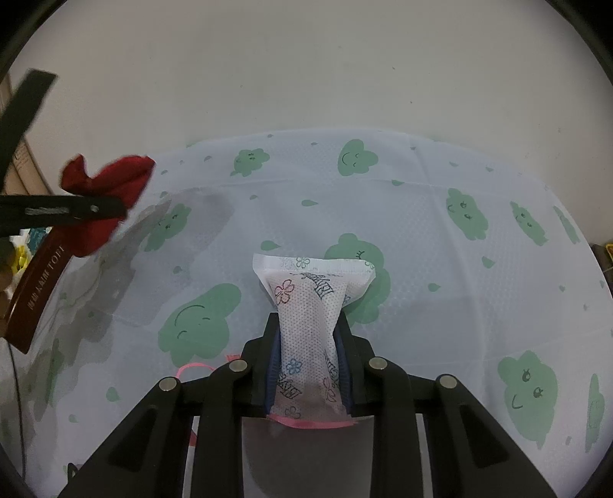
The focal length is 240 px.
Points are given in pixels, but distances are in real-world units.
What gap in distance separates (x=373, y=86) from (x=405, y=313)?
10.59 inches

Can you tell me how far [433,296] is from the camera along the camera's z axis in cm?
13.1

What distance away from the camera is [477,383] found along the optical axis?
9.1 centimetres

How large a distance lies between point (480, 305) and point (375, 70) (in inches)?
10.96

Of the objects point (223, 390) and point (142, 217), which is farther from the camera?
point (142, 217)

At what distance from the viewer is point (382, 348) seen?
115 mm

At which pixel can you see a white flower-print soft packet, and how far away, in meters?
(310,307), 0.110 meters

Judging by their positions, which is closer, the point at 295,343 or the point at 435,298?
the point at 295,343

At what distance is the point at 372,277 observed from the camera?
0.129 meters

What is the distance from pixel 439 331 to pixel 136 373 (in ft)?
0.617

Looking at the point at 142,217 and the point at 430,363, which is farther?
the point at 142,217

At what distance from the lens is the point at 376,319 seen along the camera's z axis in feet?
0.414

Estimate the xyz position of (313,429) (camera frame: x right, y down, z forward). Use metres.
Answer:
(0.003, 0.081, 0.092)

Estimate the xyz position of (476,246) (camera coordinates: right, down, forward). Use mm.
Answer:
(135, -10, 152)

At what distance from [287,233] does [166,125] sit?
13.17 inches

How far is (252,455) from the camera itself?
83 mm

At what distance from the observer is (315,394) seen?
0.309ft

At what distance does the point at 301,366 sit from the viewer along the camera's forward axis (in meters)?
0.099
